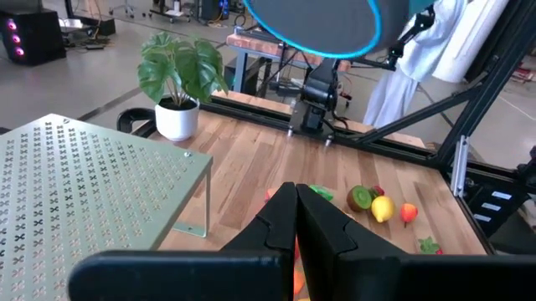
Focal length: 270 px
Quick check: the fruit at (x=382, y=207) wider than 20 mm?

Yes

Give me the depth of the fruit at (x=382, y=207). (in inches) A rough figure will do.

20 in

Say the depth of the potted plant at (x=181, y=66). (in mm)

495 mm

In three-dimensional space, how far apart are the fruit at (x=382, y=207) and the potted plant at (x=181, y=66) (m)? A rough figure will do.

0.46 m

